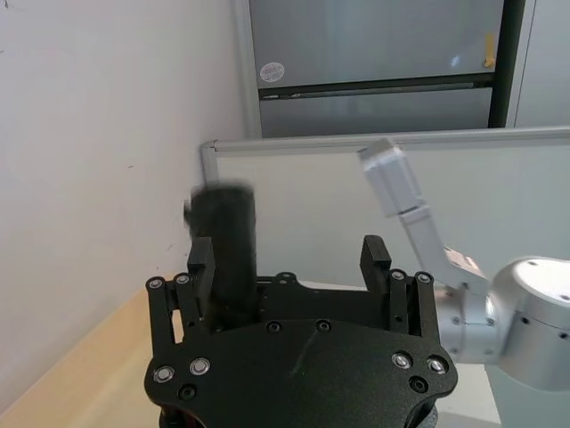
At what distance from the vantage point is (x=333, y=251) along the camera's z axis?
75.3 cm

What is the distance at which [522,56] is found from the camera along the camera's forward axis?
0.787m

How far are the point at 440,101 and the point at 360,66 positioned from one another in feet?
0.717

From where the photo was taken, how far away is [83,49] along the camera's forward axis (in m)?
0.450

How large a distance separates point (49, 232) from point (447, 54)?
0.887 m

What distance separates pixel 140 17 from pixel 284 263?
532mm

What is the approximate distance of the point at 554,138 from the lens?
22.99 inches

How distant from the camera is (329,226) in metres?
0.732

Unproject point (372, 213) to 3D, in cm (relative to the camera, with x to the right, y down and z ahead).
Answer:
(17.4, -0.9, 70.3)

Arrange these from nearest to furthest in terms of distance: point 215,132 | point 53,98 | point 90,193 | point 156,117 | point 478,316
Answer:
point 478,316, point 53,98, point 90,193, point 156,117, point 215,132

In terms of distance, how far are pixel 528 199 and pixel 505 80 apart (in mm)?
365

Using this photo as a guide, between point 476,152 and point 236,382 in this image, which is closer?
point 236,382

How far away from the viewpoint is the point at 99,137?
0.481m

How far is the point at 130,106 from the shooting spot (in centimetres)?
53.5

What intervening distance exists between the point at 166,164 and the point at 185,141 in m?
0.076

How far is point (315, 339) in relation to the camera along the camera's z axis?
107mm

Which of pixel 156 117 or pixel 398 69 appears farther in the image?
pixel 398 69

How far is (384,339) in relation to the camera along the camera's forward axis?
10.7 cm

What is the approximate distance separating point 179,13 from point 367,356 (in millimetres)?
713

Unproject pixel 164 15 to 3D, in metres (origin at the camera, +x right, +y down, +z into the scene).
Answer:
(-0.210, -0.350, 0.602)

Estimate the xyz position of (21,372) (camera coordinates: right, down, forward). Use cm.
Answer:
(-29.6, 17.3, 39.0)

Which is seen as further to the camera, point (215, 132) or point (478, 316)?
point (215, 132)

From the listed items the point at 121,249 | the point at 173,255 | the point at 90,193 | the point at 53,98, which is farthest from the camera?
the point at 173,255
